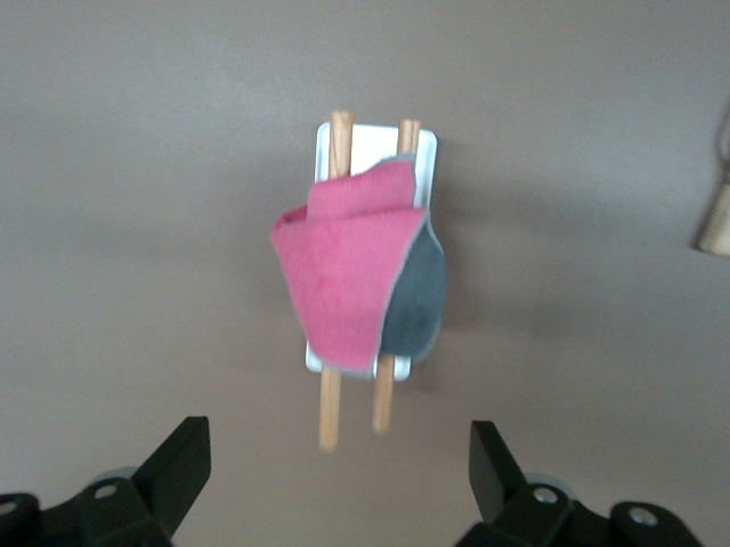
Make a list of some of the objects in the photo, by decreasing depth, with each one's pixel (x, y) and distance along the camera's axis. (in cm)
1. white plastic tray: [371, 144], 39.3 cm
2. wooden stick: [408, 130], 30.0 cm
3. pink and gray cloth: [364, 267], 29.3 cm
4. wooden stick: [341, 123], 27.7 cm

